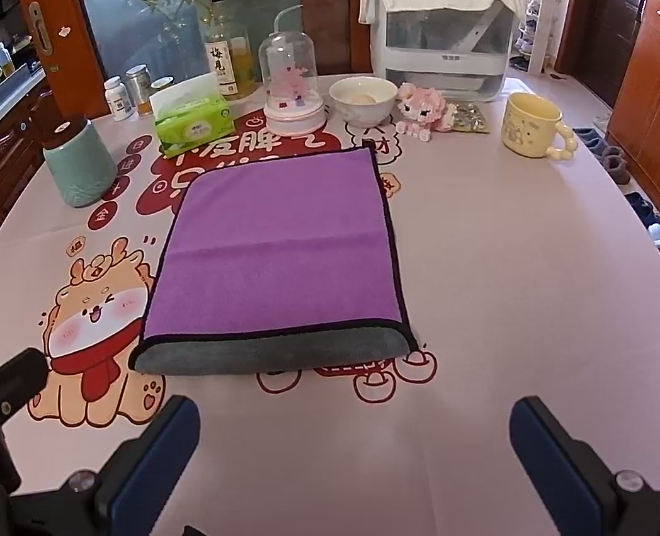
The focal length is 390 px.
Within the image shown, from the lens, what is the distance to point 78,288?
45.4 cm

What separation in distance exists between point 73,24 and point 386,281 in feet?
3.014

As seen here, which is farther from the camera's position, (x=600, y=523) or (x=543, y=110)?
(x=543, y=110)

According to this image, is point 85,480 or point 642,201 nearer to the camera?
point 85,480

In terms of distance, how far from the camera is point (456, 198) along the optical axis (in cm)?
50.7

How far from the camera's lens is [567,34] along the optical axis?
2278 millimetres

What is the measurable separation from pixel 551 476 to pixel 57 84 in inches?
46.32

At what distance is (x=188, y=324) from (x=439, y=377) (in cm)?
27.1

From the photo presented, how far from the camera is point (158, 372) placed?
14.32 inches

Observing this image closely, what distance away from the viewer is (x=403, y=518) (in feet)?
0.884

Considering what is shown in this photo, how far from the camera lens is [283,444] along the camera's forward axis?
0.320m

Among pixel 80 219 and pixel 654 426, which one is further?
pixel 80 219

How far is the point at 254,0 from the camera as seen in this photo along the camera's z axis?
0.671m

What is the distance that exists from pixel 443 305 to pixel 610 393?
0.705 ft

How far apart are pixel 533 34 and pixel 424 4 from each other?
274.7cm

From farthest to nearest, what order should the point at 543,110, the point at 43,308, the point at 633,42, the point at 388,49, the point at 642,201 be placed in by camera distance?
the point at 633,42 → the point at 642,201 → the point at 388,49 → the point at 543,110 → the point at 43,308

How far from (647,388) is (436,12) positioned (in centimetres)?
66.1

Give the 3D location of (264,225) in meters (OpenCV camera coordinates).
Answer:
(-0.084, -0.054, 0.487)

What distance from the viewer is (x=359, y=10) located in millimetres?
667

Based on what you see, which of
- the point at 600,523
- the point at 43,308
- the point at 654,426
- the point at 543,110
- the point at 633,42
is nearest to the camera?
the point at 600,523

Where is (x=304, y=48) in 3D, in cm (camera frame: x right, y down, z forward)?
(-4.4, -34.5, 53.4)

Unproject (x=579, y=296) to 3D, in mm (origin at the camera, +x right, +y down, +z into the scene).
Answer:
(298, 32, 390)

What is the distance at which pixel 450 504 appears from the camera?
272mm
